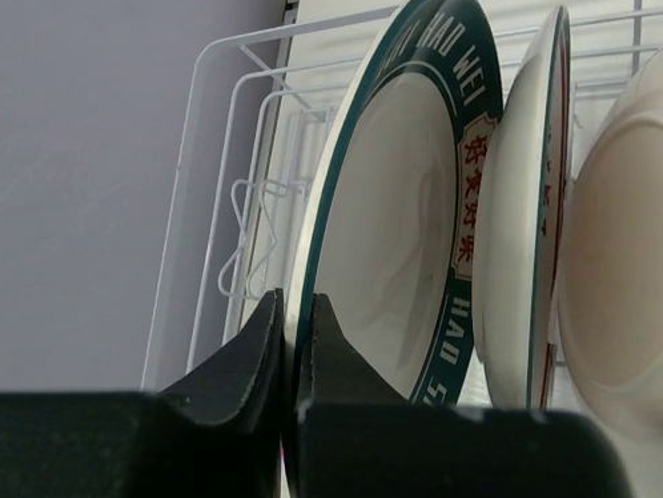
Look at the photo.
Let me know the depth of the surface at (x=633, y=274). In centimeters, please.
19.5 cm
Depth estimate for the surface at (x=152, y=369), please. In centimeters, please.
43.6 cm
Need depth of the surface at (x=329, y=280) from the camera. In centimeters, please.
17.4 cm
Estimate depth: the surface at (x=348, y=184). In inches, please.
7.0 in
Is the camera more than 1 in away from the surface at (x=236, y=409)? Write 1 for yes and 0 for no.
1
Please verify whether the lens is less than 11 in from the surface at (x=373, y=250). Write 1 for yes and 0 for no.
1
